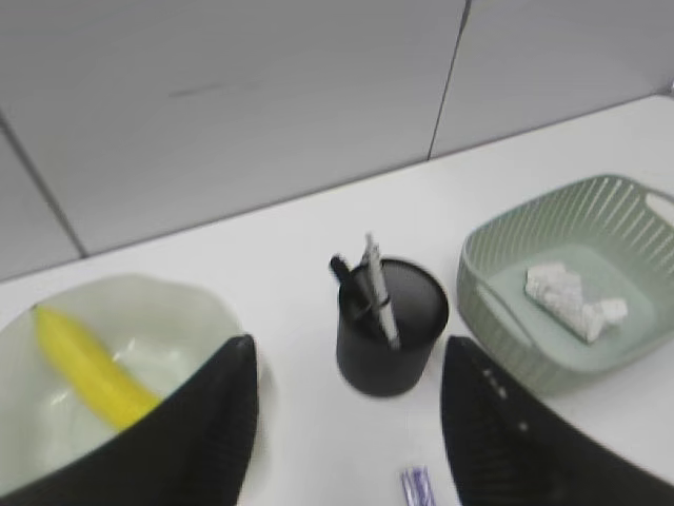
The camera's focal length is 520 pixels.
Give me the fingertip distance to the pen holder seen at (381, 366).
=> approx. 255mm
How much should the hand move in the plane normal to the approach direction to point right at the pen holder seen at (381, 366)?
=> 27mm to the right, then 143mm down
